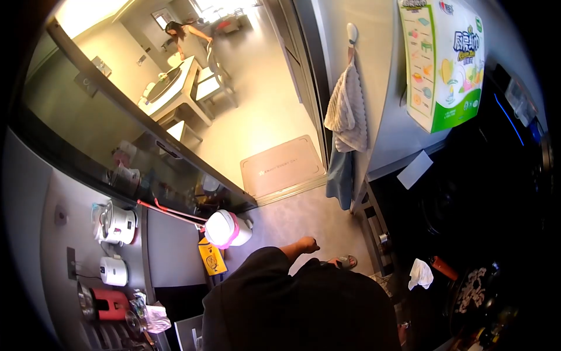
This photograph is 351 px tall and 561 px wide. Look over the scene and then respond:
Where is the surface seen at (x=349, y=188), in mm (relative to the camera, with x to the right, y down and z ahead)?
(400, 64, 944)

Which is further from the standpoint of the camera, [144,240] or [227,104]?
[227,104]

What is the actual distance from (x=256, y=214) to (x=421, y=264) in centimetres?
135.7

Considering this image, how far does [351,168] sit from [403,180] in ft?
0.864

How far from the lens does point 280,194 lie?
5.323ft

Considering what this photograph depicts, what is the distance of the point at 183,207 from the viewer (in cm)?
156.0

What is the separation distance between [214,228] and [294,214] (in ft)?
2.188

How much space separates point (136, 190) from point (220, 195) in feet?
2.613

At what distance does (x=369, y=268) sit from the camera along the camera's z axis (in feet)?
3.689

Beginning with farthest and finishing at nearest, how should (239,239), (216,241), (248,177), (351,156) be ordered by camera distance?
(248,177) → (239,239) → (216,241) → (351,156)

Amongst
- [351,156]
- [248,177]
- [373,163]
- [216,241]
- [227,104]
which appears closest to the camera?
[373,163]

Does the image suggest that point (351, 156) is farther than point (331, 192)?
No

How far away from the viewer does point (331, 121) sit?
23.64 inches

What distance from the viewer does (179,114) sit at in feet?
7.058

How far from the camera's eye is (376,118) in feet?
1.335

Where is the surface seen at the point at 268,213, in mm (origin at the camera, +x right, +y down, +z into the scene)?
(-82, 320, 1559)

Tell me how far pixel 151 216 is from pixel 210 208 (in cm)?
62.3

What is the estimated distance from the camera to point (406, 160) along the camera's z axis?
63.2 centimetres

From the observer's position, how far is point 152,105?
1.683 m

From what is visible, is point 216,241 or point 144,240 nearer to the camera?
point 144,240

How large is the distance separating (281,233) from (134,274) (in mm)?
1267

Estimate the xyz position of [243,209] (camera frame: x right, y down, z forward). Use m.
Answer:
(-0.320, 0.291, 1.621)

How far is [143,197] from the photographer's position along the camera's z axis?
109.8cm
